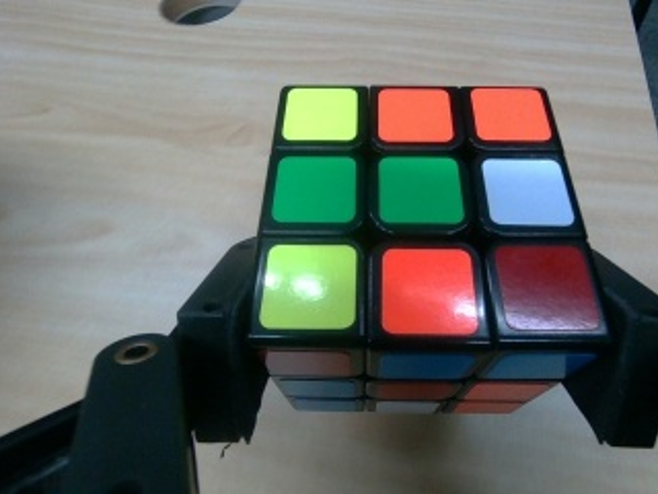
Depth reading at the scrambled puzzle cube at pixel x=422, y=204?
Answer:
7.2 cm.
Does the spot at pixel x=179, y=285 lie beyond 7.3 cm of the camera?
Answer:
yep
Which has the larger depth value, the spot at pixel x=315, y=437 or the spot at pixel x=179, y=126?
Answer:
Looks like the spot at pixel x=179, y=126.
Roughly how far is the spot at pixel x=179, y=285 from the scrambled puzzle cube at pixel x=422, y=204 in the actual scene?
Answer:
About 12.4 cm.
Let me know the depth of the spot at pixel x=301, y=367.
Answer:
It's roughly 7.2 cm from the lens.
